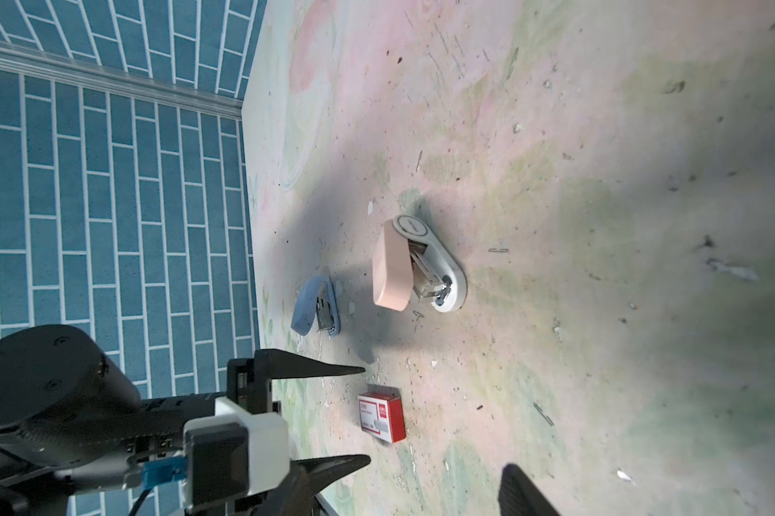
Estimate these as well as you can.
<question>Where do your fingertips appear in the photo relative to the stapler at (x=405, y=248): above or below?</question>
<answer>below</answer>
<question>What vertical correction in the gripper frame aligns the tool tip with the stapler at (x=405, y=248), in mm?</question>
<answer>up 27 mm</answer>
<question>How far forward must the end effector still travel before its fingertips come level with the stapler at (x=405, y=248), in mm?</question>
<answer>approximately 120 mm</answer>
